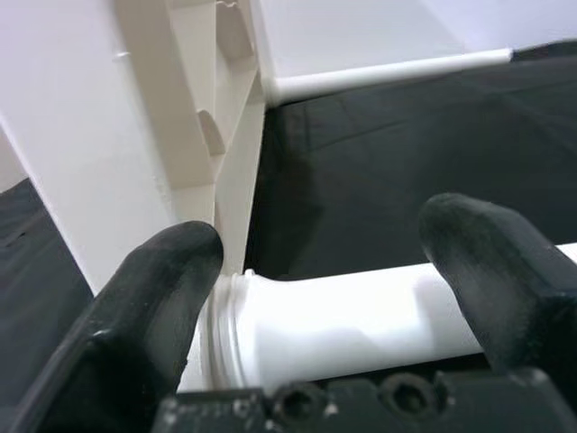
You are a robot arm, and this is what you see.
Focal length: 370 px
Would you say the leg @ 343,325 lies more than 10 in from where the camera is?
No

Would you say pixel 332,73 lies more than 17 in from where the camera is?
Yes

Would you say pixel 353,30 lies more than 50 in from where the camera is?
No

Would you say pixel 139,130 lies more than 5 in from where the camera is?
No

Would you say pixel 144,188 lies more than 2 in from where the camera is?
Yes

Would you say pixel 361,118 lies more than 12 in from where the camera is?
Yes

